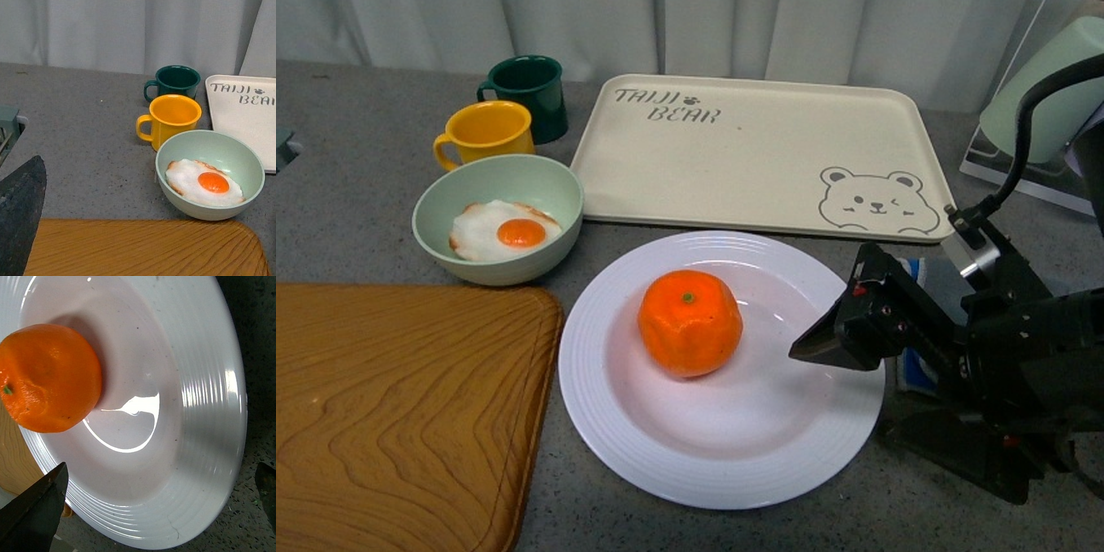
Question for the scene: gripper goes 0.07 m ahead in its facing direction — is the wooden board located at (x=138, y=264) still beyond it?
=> Yes.
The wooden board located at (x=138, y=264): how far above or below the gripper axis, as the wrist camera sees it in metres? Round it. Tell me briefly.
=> 0.26 m down in the tool frame.
